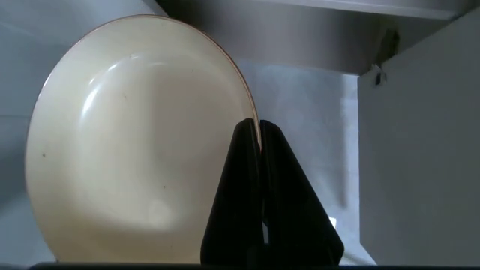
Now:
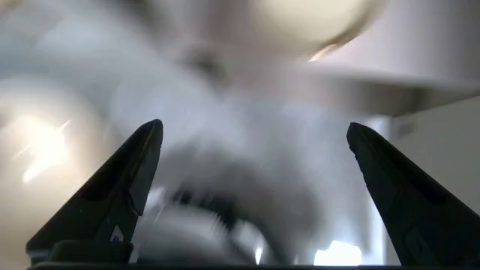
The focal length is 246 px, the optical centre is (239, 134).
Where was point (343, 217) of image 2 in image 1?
[320, 176]
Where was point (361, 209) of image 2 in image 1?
[336, 168]
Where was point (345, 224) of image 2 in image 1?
[321, 183]
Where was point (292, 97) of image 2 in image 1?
[267, 56]
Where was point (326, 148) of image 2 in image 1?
[302, 110]
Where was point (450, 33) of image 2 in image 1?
out of view
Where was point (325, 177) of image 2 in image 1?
[301, 139]
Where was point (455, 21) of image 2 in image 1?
out of view
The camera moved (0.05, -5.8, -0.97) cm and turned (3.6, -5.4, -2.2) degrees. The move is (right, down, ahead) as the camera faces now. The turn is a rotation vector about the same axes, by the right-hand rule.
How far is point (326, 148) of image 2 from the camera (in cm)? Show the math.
Same point in image 1: (302, 110)
Lens distortion: small
Corrected for the turn = (302, 110) rotated by (-3.6, 5.4, 2.2) degrees = (328, 128)
Disparity in y = 128 − 148 = -20 px
Pixels from centre = 128 − 134 = -6 px
Depth = (focal length × move down − pixels from centre × move ahead) / disparity = (246 × (-5.8) − (-6) × (-0.97)) / (-20) = (-1426.8 − 5.82) / (-20) = -1432.62 / (-20) = 71.6 cm
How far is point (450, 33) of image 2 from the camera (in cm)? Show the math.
Same point in image 1: out of view, so can't triangulate
Estimated depth ≈ 29.0 cm
